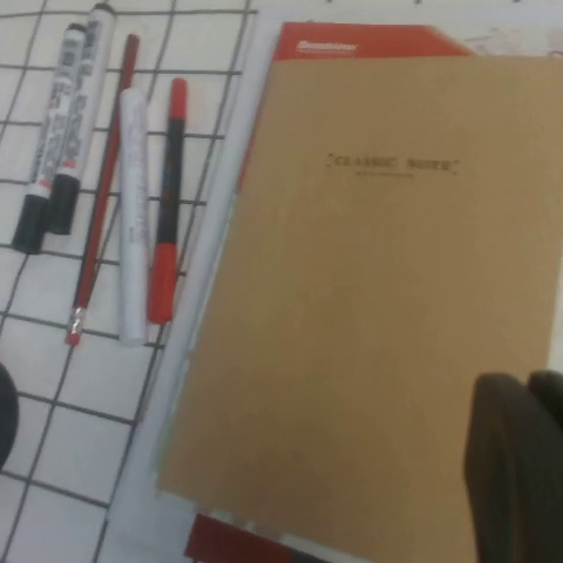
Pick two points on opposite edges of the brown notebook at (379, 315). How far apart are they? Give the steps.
Physical size ≈ 23.4 cm
Edge pixels: (315, 541), (456, 47)
Apparent size = √((456 - 315)² + (541 - 47)²) = 514 px
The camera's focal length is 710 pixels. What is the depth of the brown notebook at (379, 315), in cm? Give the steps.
Depth = focal length × physical size / apparent size = 710 × 23.4 / 514 = 32.3 cm
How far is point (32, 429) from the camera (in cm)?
35.9
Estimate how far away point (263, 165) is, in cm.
34.8
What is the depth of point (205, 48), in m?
0.405
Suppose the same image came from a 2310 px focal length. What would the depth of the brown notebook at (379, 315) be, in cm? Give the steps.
Depth = focal length × physical size / apparent size = 2310 × 23.4 / 514 = 105.2 cm
